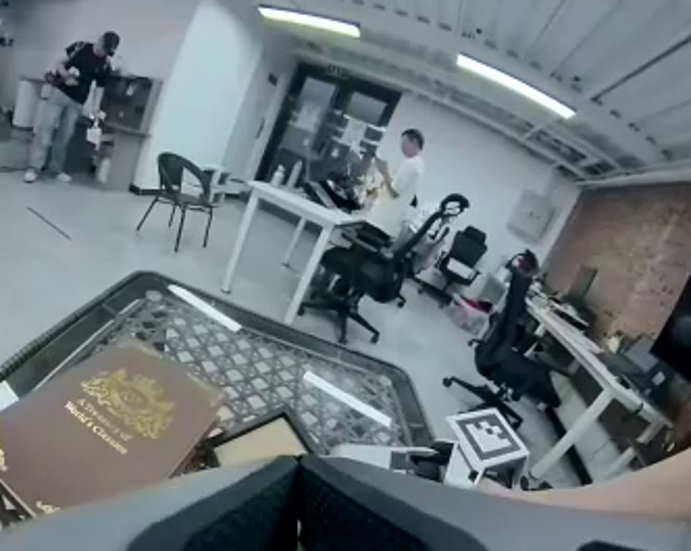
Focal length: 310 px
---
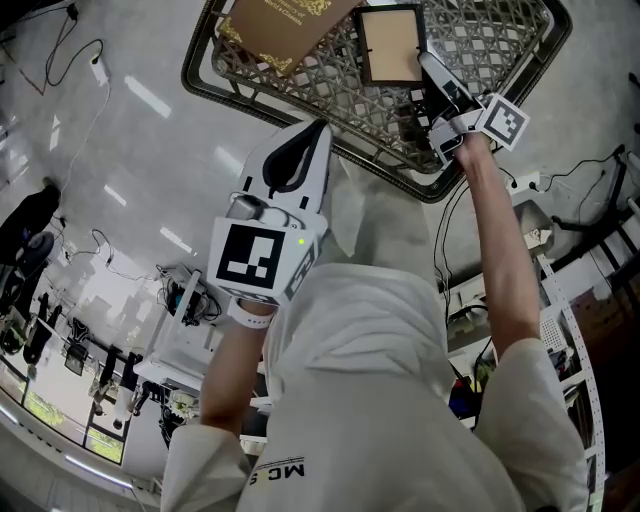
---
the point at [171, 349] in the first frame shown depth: 1.4 feet
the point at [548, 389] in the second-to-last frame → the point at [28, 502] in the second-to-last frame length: 7.5 feet
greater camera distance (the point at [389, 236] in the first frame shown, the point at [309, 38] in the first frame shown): the point at [309, 38] in the first frame shown
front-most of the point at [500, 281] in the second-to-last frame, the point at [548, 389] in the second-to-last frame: the point at [548, 389] in the second-to-last frame
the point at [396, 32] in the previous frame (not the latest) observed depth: 9.5 feet
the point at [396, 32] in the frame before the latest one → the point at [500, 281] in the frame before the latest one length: 10.4 feet
